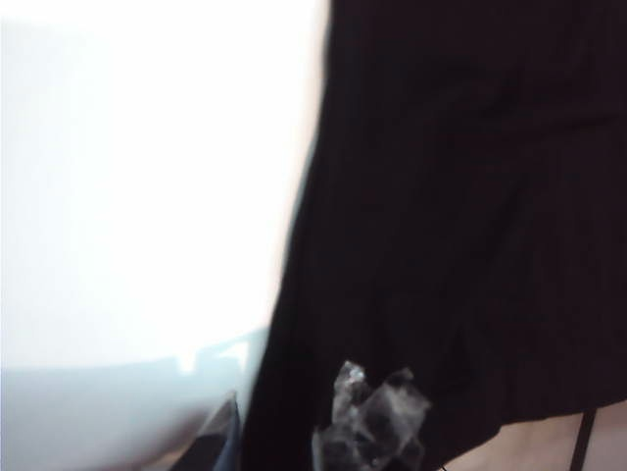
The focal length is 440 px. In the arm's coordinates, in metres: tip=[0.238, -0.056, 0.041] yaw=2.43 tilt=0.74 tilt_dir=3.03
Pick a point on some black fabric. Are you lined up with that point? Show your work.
Black fabric: at (458, 247)
Spot straight below the gripper: (228, 374)
Offset right in the picture ≈ 0.096 m
Offset up in the picture ≈ 0.027 m
Picture right, in the arm's axes = (cos(yaw), sin(yaw)) = (cos(2.43), sin(2.43)) = (-0.757, 0.653)
Picture up, in the arm's axes = (-sin(yaw), cos(yaw)) = (-0.653, -0.757)
Move = offset right × picture right + offset up × picture up = 0.096 × (-0.757, 0.653) + 0.027 × (-0.653, -0.757) = (-0.090, 0.042) m
New position = tip + move = (0.238, -0.056) + (-0.090, 0.042) = (0.148, -0.014) m
Length of the move = √((-0.090)² + 0.042²) = 0.099 m
Lined up (within 0.02 m)? 0.099 ≥ 0.02, so no
